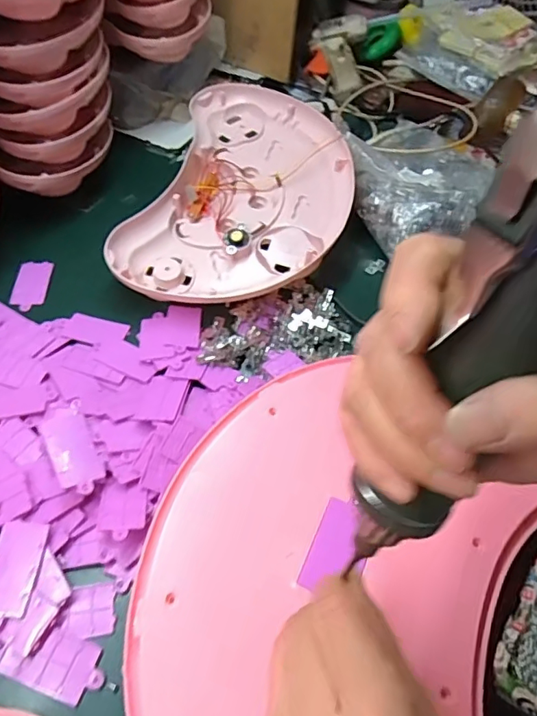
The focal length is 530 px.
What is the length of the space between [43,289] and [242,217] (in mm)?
229

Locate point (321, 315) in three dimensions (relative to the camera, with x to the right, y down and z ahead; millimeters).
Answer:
(54, -45, 541)

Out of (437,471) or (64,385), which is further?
(64,385)

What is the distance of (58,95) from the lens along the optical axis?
539 mm

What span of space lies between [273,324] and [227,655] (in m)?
0.304

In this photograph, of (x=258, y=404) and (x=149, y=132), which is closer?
(x=258, y=404)

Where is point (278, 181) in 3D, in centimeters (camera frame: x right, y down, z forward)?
(1.1, -21.1, 61.8)

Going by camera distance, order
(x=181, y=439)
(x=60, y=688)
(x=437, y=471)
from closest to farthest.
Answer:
(x=437, y=471), (x=60, y=688), (x=181, y=439)

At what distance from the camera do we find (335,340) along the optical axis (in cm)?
52.8

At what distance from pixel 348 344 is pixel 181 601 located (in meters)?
0.294

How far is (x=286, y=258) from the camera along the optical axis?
0.567 m

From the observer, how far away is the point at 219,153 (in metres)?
0.638

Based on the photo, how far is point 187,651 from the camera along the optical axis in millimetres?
303

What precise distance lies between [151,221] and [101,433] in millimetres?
251

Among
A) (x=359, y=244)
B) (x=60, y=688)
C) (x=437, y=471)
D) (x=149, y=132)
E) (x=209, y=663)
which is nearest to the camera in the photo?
(x=437, y=471)

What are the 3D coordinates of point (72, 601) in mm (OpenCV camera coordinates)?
(-137, 168, 377)

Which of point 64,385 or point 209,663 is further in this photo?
point 64,385

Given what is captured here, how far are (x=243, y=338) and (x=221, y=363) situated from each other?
4.2 cm

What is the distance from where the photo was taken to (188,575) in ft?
1.059

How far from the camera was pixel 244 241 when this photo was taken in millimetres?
562

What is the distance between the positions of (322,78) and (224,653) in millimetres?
823

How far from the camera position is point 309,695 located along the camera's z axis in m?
0.214

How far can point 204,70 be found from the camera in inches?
31.32
